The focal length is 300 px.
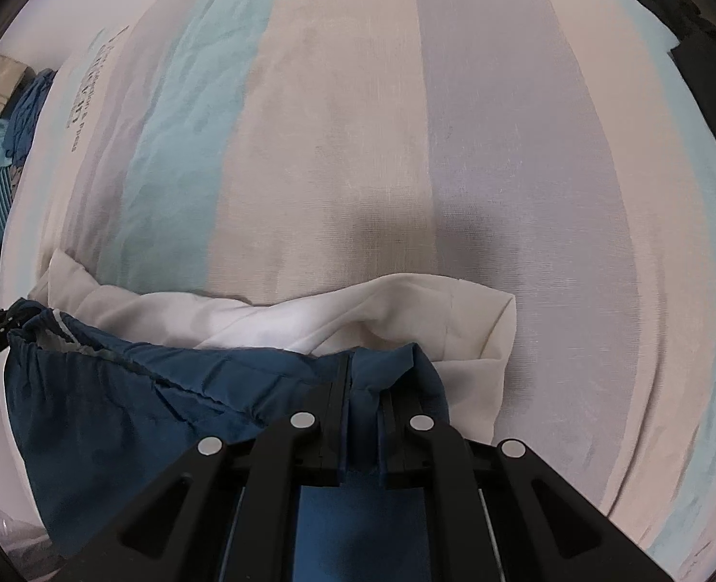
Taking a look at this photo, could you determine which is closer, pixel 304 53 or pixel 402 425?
pixel 402 425

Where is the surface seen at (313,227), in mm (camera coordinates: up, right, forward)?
(34, -24, 157)

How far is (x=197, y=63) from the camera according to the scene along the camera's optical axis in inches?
7.50

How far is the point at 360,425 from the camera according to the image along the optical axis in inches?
3.34

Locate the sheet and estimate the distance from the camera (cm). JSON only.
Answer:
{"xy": [502, 170], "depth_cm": 13.9}

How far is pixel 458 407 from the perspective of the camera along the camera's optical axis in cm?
10.9

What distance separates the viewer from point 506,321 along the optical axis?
0.367 feet

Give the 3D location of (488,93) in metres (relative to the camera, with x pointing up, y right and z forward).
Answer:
(0.125, 0.081, 0.142)

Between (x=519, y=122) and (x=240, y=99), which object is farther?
(x=240, y=99)

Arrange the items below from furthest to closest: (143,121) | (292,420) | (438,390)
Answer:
(143,121) > (438,390) > (292,420)

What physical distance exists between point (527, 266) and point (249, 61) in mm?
252

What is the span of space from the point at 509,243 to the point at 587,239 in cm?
5.1

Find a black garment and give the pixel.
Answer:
[704,50]

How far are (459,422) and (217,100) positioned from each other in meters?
0.264

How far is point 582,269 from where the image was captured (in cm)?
12.6

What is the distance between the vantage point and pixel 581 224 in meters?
0.128

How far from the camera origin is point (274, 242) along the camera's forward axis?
6.31 inches

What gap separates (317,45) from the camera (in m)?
0.166

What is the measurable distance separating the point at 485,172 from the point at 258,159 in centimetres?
13.6
